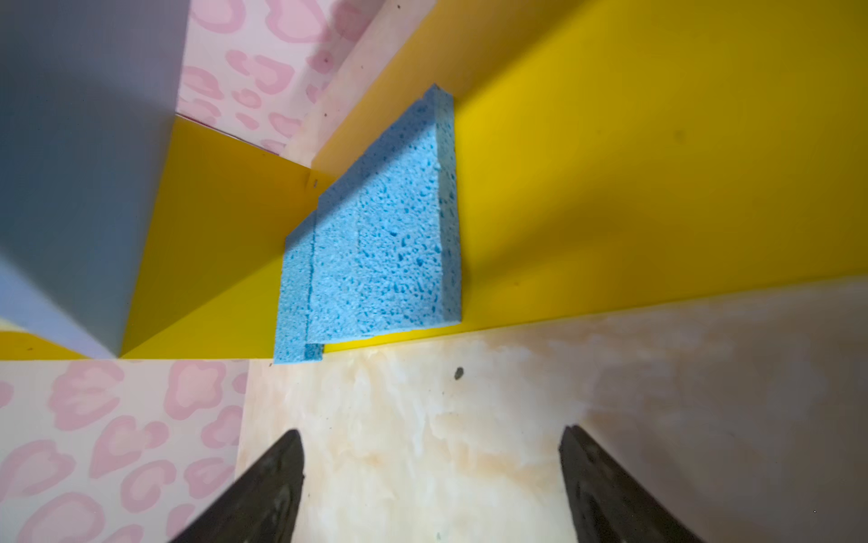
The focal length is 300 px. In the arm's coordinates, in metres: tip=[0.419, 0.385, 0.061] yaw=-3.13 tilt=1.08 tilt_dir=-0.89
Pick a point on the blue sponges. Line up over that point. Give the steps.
Blue sponges: pixel (384, 245)
Where the gripper would land: (518, 427)
Gap right in the image ≈ -0.059 m
Gap up in the image ≈ 0.087 m
Image right, in the arm's axes = (cos(yaw), sin(yaw)) = (cos(-3.13), sin(-3.13)) = (-1.000, -0.012)
Image up, in the arm's axes = (-sin(yaw), cos(yaw)) = (0.012, -1.000)
Move = gap right × image right + gap up × image up = -0.059 × (-1.000, -0.012) + 0.087 × (0.012, -1.000) = (0.060, -0.086) m
New position = tip + move = (0.419, 0.385) + (0.060, -0.086) = (0.479, 0.299) m
Distance to move = √(0.060² + (-0.086)²) = 0.105 m
Lined up before moving (within 0.02 m)? 0.105 ≥ 0.02, so no
